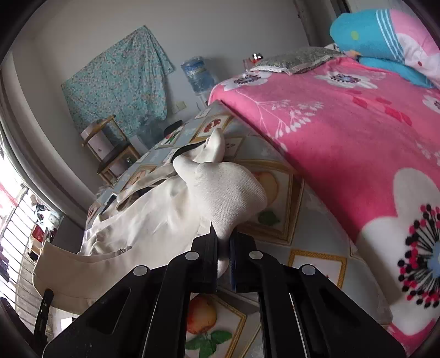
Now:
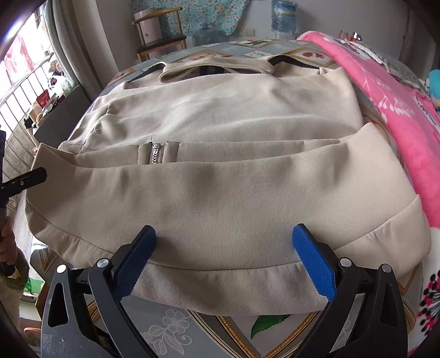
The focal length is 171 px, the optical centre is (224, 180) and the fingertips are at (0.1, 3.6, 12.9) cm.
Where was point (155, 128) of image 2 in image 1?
[125, 244]
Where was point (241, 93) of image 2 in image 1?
[158, 203]
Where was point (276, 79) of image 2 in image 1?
[173, 180]
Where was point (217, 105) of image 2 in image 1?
[148, 218]
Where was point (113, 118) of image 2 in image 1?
[101, 244]
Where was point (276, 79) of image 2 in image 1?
[172, 180]
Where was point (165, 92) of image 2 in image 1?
[123, 219]
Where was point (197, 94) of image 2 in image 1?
[138, 214]
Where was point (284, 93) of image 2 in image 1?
[177, 190]
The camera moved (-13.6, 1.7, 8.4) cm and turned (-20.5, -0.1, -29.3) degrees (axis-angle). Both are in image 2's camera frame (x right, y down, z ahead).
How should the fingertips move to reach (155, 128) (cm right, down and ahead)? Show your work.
Match in image 1: (125, 244)
Lens distortion: too large to triangulate
Depth by eye ≈ 18.5 cm
Right of the camera ≈ -8.2 cm
Down from the camera ≈ -6.3 cm
Offset = (right, down, depth) − fingertips = (-8.2, -6.3, 18.5) − (0.1, 3.6, 12.9) = (-8.3, -9.9, 5.6) cm
Between the fingers? no
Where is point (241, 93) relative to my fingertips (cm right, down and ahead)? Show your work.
Match in image 1: (158, 203)
Lens distortion: too large to triangulate
Depth by eye ≈ 19.7 cm
Right of the camera ≈ 2.2 cm
Down from the camera ≈ -11.2 cm
Offset = (right, down, depth) − fingertips = (2.2, -11.2, 19.7) − (0.1, 3.6, 12.9) = (2.1, -14.8, 6.8) cm
Between the fingers? no
